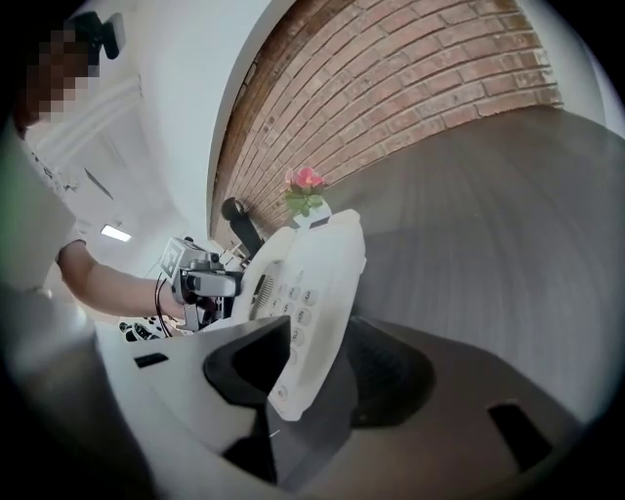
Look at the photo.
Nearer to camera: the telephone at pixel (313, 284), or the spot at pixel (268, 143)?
the telephone at pixel (313, 284)

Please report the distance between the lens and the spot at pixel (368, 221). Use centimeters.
~26.0 centimeters

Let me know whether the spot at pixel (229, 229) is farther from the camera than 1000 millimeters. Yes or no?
yes

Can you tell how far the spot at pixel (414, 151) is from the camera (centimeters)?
~34.3 centimeters

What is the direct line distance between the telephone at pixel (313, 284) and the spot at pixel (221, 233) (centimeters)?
~321.4 centimeters

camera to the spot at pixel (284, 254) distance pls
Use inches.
~7.7 inches

